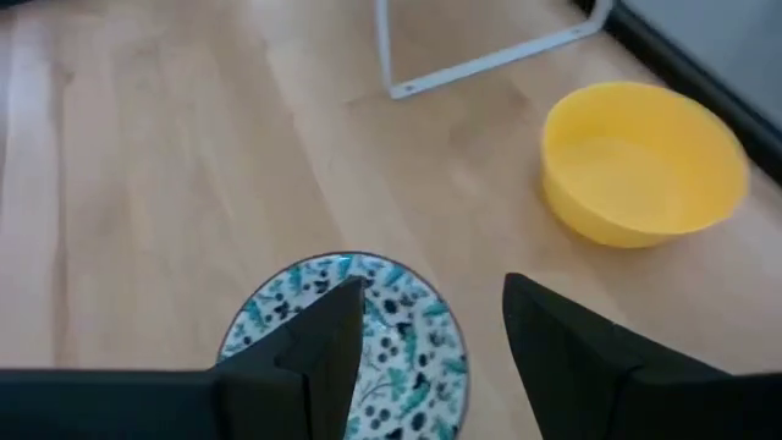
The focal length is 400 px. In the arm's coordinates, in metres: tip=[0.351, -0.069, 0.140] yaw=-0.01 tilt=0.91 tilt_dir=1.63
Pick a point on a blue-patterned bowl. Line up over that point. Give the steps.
Blue-patterned bowl: at (408, 405)
Where the gripper would land: (432, 373)
Offset right in the picture ≈ -0.014 m
Offset up in the picture ≈ -0.013 m
Picture right, in the arm's axes = (cos(yaw), sin(yaw)) = (cos(-0.01), sin(-0.01)) = (1.000, -0.010)
Picture up, in the arm's axes = (-sin(yaw), cos(yaw)) = (0.010, 1.000)
Move = offset right × picture right + offset up × picture up = -0.014 × (1.000, -0.010) + (-0.013) × (0.010, 1.000) = (-0.014, -0.013) m
Target = tip + move = (0.351, -0.069) + (-0.014, -0.013) = (0.337, -0.082) m
Distance to move = √((-0.014)² + (-0.013)²) = 0.019 m
Lined up to begin with (within 0.02 m)? 0.019 < 0.02, so yes
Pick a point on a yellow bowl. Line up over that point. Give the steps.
Yellow bowl: at (648, 170)
Where the gripper would land: (432, 373)
Offset right in the picture ≈ 0.165 m
Offset up in the picture ≈ 0.142 m
Picture right, in the arm's axes = (cos(yaw), sin(yaw)) = (cos(-0.01), sin(-0.01)) = (1.000, -0.010)
Picture up, in the arm's axes = (-sin(yaw), cos(yaw)) = (0.010, 1.000)
Move = offset right × picture right + offset up × picture up = 0.165 × (1.000, -0.010) + 0.142 × (0.010, 1.000) = (0.166, 0.140) m
Target = tip + move = (0.351, -0.069) + (0.166, 0.140) = (0.517, 0.071) m
Distance to move = √(0.166² + 0.140²) = 0.217 m
Lined up to begin with (within 0.02 m)? 0.217 ≥ 0.02, so no
